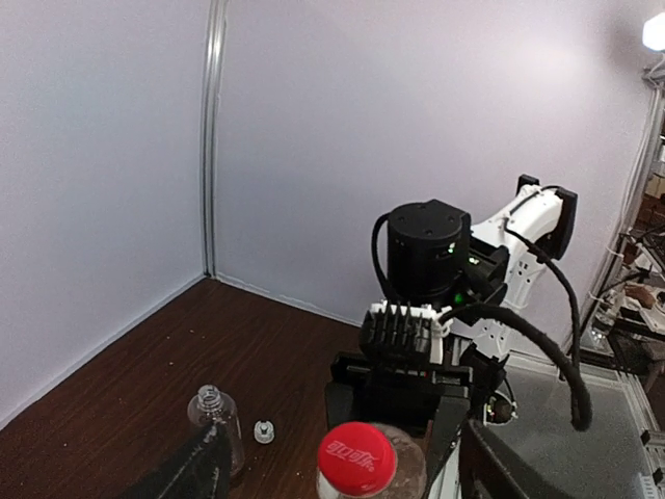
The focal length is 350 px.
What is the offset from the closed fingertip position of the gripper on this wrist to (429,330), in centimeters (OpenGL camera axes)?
(4.3, 1.8, -7.6)

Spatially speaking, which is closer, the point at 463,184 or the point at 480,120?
the point at 480,120

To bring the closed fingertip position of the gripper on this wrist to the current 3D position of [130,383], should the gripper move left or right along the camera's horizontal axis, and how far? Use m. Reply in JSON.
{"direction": "left", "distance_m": 0.413}

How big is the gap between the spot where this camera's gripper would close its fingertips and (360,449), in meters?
0.04

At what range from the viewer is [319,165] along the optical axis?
31.02 inches

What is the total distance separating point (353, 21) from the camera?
0.63 metres

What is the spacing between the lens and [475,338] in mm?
566

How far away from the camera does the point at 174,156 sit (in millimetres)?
765

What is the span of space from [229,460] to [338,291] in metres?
0.80

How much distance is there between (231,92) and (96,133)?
37.1cm

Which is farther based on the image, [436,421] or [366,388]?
[366,388]

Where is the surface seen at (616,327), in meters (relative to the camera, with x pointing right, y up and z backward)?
(0.944, -0.234, -0.931)

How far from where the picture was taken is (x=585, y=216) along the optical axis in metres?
0.61

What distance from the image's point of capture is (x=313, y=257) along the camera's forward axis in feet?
2.90

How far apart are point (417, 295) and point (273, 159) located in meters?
0.66

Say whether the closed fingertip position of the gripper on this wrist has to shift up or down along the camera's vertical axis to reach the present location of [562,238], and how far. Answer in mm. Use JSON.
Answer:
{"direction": "up", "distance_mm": 84}

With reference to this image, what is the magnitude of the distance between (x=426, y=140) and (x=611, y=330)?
90.7 cm

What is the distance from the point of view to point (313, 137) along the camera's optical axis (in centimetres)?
76.6

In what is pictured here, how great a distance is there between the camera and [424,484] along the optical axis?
161mm

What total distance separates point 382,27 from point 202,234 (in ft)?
2.36

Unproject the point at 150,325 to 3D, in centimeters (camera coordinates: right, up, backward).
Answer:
(-45.0, -15.6, -73.0)

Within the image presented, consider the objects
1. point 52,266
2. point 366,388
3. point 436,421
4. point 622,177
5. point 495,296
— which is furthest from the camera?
point 622,177

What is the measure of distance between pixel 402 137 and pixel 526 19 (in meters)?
0.37

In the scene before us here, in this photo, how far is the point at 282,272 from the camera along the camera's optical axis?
0.94 metres

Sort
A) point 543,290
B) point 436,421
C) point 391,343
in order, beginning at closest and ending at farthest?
point 391,343, point 436,421, point 543,290

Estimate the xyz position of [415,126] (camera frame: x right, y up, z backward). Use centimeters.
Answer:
(15.2, 27.7, -68.1)

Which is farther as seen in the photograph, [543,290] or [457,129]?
[543,290]
